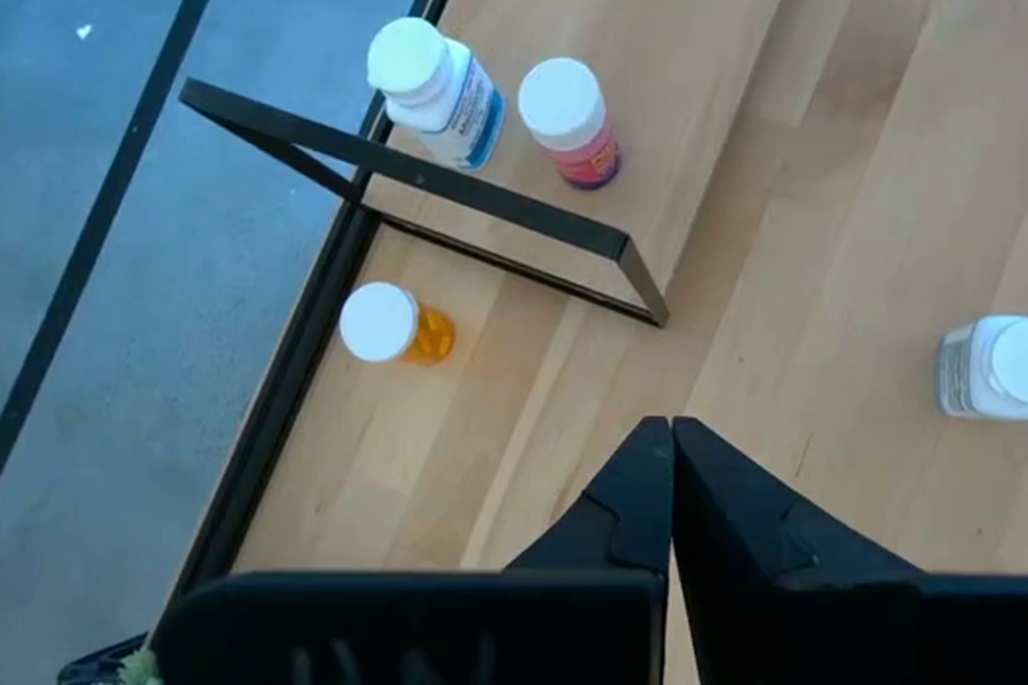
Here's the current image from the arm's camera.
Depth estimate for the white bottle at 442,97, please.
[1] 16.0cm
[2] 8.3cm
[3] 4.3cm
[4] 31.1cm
[4] 31.1cm
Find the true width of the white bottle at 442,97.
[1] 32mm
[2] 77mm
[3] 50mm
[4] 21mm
[3] 50mm
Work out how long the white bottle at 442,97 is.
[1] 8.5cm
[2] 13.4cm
[1] 8.5cm
